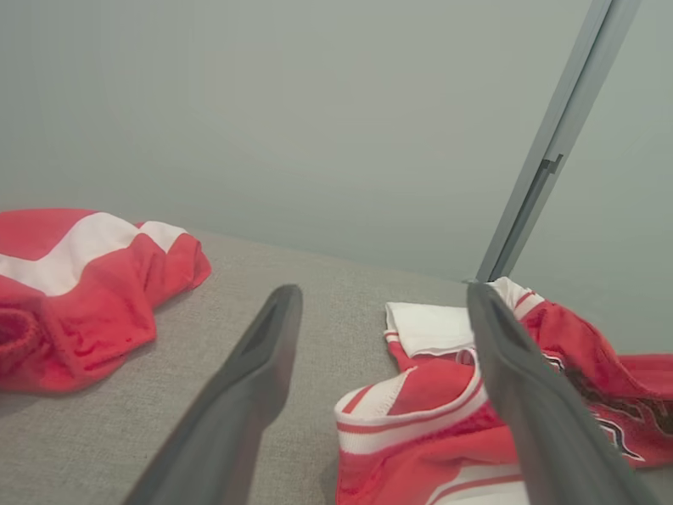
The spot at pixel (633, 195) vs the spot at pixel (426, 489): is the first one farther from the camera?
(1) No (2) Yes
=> 2
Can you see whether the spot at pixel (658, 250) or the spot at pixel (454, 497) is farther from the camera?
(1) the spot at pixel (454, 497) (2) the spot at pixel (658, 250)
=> 2
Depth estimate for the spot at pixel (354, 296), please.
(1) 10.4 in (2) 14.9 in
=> 2
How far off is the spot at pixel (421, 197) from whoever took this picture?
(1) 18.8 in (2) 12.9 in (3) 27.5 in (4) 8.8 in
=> 3
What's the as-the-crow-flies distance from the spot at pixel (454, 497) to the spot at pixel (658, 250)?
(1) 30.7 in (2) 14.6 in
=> 1
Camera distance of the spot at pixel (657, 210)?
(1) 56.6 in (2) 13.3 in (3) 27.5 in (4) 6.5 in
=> 3
